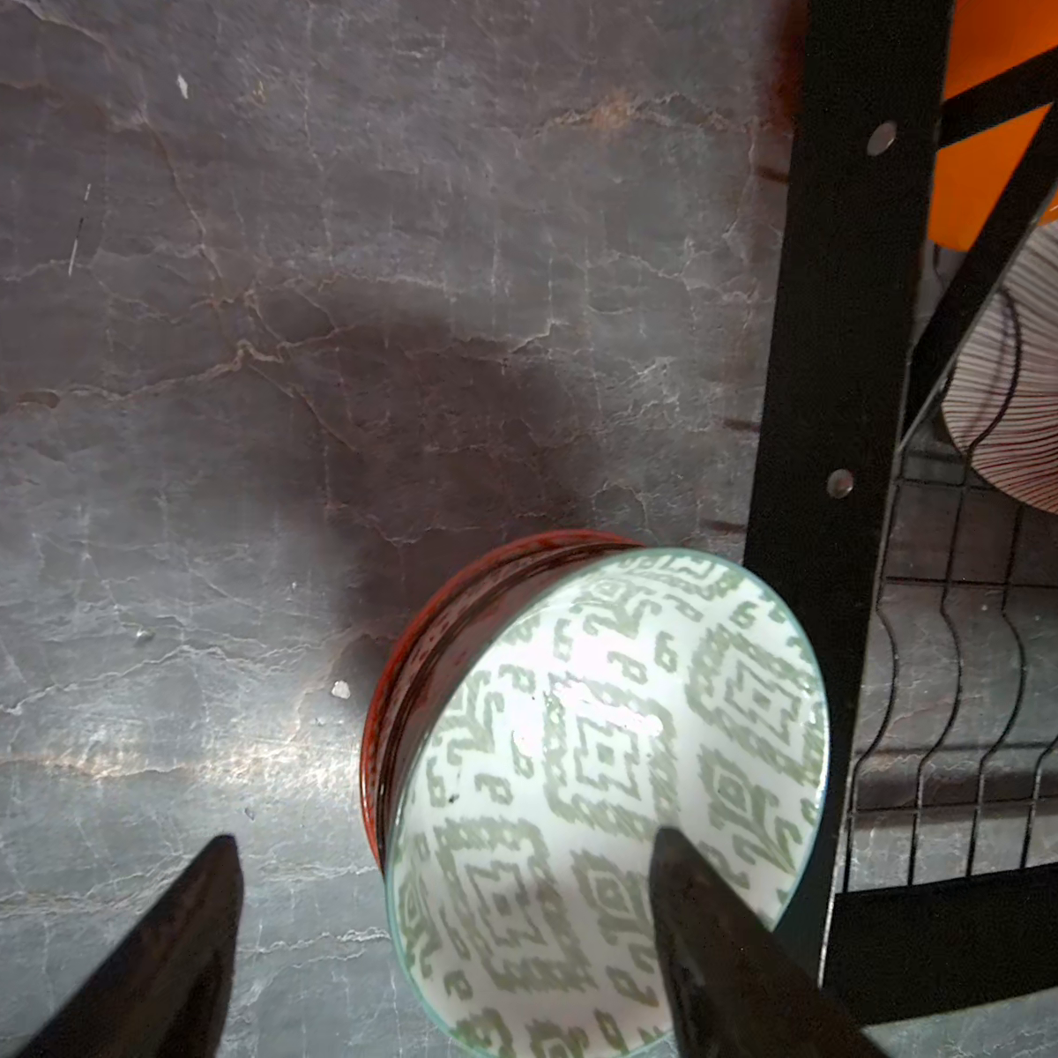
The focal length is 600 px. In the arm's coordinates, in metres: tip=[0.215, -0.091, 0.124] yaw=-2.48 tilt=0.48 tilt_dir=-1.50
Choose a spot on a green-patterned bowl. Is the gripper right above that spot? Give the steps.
Green-patterned bowl: at (603, 731)
Spot straight below the gripper: (402, 764)
Gap right in the picture: about 0.071 m
Gap up in the picture: about -0.017 m, after correcting for the viewing angle (in raw pixels, the point is above the landing spot)
Picture right, in the arm's axes = (cos(yaw), sin(yaw)) = (cos(-2.48), sin(-2.48)) = (-0.789, -0.614)
Picture up, in the arm's axes = (-sin(yaw), cos(yaw)) = (0.614, -0.789)
Move = gap right * picture right + gap up * picture up = 0.071 * (-0.789, -0.614) + (-0.017) * (0.614, -0.789) = (-0.066, -0.030) m
New position = tip + move = (0.215, -0.091) + (-0.066, -0.030) = (0.149, -0.121) m
Distance to move = sqrt((-0.066)^2 + (-0.030)^2) = 0.072 m
Lined up (within 0.02 m)? 0.072 >= 0.02, so no
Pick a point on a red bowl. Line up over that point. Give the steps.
Red bowl: at (422, 632)
Spot straight below the gripper: (402, 764)
Gap right in the picture: about 0.010 m
Gap up in the picture: about 0.020 m
Picture right, in the arm's axes = (cos(yaw), sin(yaw)) = (cos(-2.48), sin(-2.48)) = (-0.789, -0.614)
Picture up, in the arm's axes = (-sin(yaw), cos(yaw)) = (0.614, -0.789)
Move = gap right * picture right + gap up * picture up = 0.010 * (-0.789, -0.614) + 0.020 * (0.614, -0.789) = (0.004, -0.022) m
New position = tip + move = (0.215, -0.091) + (0.004, -0.022) = (0.219, -0.113) m
Distance to move = sqrt(0.004^2 + (-0.022)^2) = 0.022 m
Lined up before the move (within 0.02 m)? 0.022 >= 0.02, so no
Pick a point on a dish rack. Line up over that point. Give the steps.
Dish rack: at (823, 367)
Spot straight below the gripper: (402, 764)
Gap right in the picture: about 0.141 m
Gap up in the picture: about 0.089 m
Picture right, in the arm's axes = (cos(yaw), sin(yaw)) = (cos(-2.48), sin(-2.48)) = (-0.789, -0.614)
Picture up, in the arm's axes = (-sin(yaw), cos(yaw)) = (0.614, -0.789)
Move = gap right * picture right + gap up * picture up = 0.141 * (-0.789, -0.614) + 0.089 * (0.614, -0.789) = (-0.057, -0.157) m
New position = tip + move = (0.215, -0.091) + (-0.057, -0.157) = (0.158, -0.248) m
Distance to move = sqrt((-0.057)^2 + (-0.157)^2) = 0.167 m
Lined up before the move (within 0.02 m)? 0.167 >= 0.02, so no
